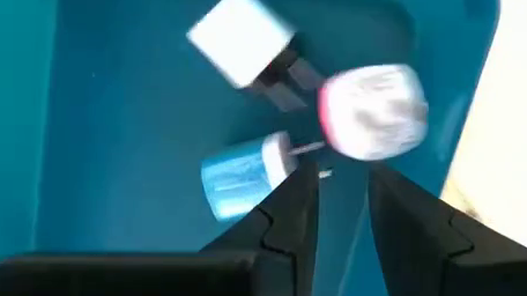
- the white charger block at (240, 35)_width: 3 centimetres
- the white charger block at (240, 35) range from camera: 14 centimetres
